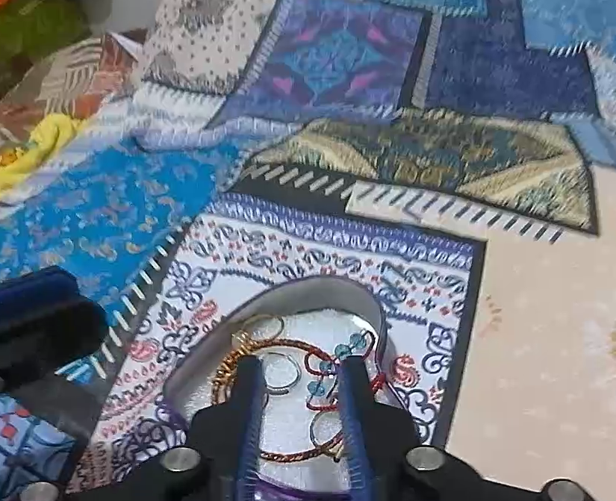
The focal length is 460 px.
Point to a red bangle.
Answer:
[301,455]

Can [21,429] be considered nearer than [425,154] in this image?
Yes

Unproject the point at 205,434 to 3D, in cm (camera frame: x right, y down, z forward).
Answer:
(-2.0, 3.7, 8.6)

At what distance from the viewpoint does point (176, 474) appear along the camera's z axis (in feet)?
0.226

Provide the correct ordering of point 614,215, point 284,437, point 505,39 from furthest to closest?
point 505,39, point 614,215, point 284,437

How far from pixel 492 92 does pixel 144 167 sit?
1.177 feet

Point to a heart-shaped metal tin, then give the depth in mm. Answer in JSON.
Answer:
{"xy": [197, 361], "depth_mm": 186}

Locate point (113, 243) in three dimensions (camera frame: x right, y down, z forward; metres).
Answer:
(-0.135, -0.006, 0.302)

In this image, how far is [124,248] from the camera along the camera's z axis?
0.299 metres

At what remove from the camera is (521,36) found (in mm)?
500

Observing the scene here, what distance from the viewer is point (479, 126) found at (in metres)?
0.359

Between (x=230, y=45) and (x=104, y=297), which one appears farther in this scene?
(x=230, y=45)

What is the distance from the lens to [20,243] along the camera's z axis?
30.3 centimetres

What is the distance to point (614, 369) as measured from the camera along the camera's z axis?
0.188 metres

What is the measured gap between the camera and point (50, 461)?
0.196 meters

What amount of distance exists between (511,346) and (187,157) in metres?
0.301

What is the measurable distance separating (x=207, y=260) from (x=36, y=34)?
5.123 feet

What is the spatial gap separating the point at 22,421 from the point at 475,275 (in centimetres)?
25.9

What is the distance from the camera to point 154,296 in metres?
0.251
